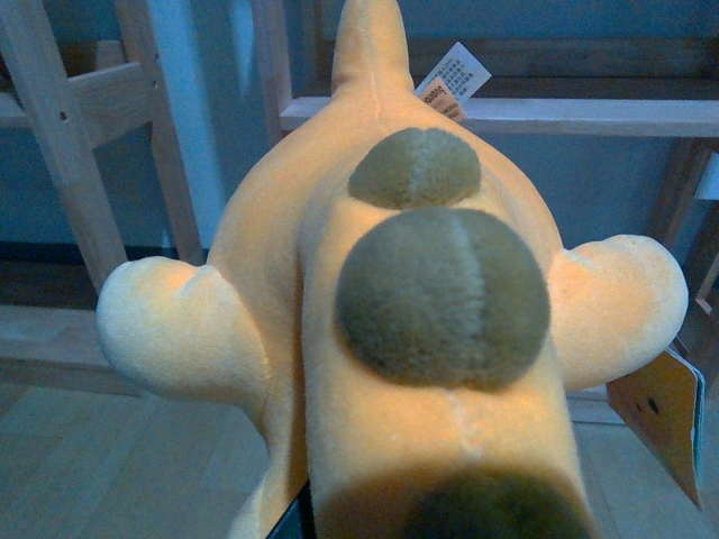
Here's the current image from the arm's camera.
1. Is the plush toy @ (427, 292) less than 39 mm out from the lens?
No.
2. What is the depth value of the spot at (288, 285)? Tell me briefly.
The spot at (288, 285) sits about 109 mm away.
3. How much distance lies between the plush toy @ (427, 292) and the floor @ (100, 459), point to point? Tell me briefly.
About 817 mm apart.
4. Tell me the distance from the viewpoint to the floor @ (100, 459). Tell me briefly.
693 mm.
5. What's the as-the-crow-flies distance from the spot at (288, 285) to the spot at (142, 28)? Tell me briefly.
Somewhere around 812 mm.
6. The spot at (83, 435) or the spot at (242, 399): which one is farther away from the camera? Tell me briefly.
The spot at (83, 435), by depth.
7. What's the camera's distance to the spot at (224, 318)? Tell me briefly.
I'd estimate 119 mm.
